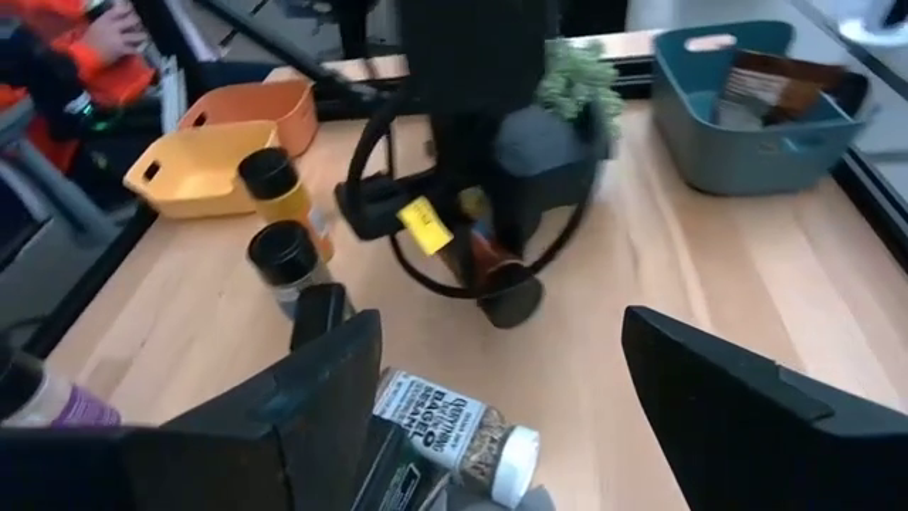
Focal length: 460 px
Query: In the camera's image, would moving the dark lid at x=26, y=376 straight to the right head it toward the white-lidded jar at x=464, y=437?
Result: Yes.
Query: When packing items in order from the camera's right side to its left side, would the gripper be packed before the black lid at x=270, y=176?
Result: Yes.
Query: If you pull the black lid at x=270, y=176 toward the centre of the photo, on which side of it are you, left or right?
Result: Right.
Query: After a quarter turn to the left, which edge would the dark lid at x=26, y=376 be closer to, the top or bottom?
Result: Bottom.
